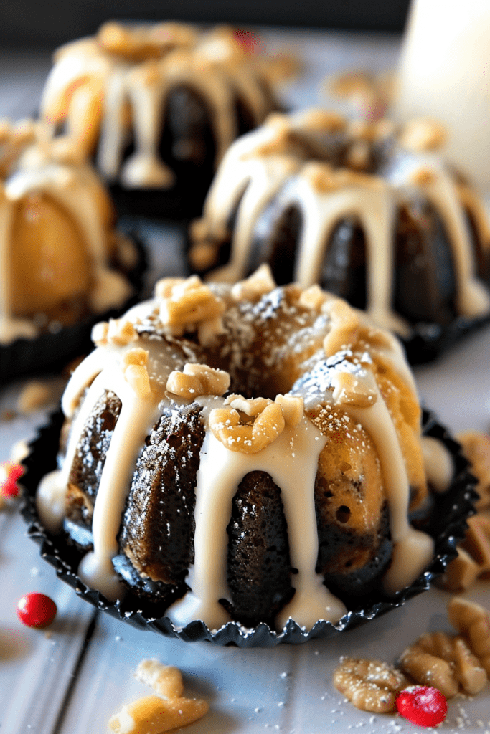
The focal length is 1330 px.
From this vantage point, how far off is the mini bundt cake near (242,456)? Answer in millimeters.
Roughly 307 millimetres.
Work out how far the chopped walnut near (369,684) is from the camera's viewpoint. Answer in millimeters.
Roughly 318 millimetres.
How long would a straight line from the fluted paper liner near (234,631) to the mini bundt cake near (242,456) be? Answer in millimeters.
Roughly 41 millimetres.
